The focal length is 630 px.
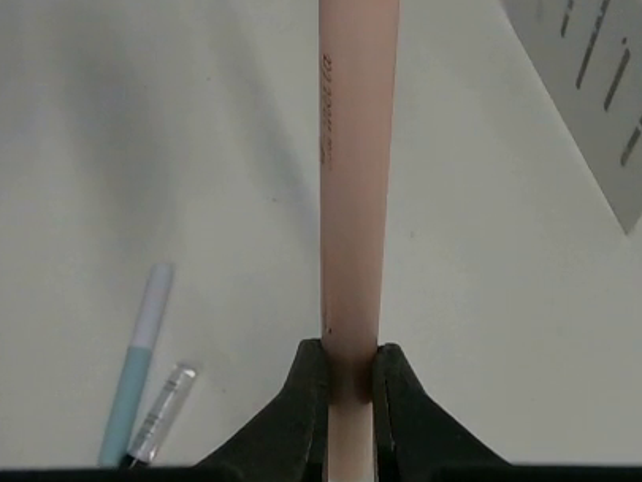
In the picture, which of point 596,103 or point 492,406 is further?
point 596,103

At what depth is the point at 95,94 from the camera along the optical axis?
0.485 metres

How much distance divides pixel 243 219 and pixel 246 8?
0.634 ft

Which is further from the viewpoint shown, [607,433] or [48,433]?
[48,433]

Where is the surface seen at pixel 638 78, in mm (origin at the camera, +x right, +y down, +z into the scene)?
(167, -86, 320)

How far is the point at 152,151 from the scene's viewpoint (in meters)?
0.454

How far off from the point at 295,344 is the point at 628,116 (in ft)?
0.755

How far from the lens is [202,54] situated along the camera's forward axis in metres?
0.491

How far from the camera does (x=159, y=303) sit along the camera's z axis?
1.283 feet

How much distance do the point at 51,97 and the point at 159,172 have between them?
11.9 centimetres

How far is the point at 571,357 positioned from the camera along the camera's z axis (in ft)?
1.138

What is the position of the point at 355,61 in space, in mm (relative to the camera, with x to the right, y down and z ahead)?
(6, -28, 99)

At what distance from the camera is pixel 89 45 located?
1.676 ft

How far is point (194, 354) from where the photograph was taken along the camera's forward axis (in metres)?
0.377

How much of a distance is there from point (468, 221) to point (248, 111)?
0.179m

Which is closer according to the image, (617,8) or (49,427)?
(617,8)

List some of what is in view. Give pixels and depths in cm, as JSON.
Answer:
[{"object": "stick", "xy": [359, 121], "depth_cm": 10.5}]

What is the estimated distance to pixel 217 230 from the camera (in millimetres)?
416
